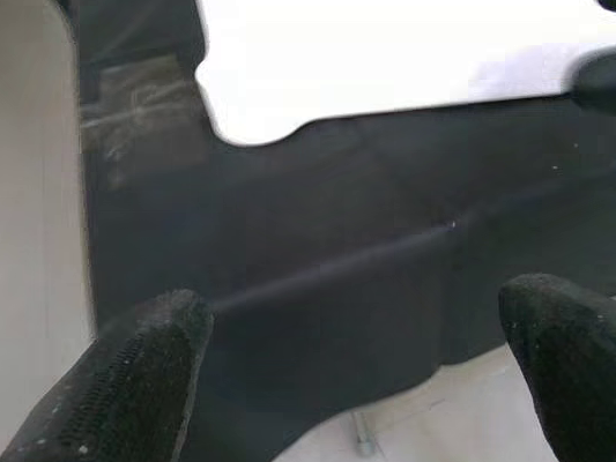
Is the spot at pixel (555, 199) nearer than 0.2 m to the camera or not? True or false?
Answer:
False
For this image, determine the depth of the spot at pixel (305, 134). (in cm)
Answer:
31.9 cm
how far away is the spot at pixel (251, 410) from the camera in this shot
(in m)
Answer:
0.279 m
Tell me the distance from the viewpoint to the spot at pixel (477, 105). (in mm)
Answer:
314 mm
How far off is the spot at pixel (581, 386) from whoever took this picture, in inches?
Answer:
2.8 in
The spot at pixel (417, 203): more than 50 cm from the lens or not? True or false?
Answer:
False
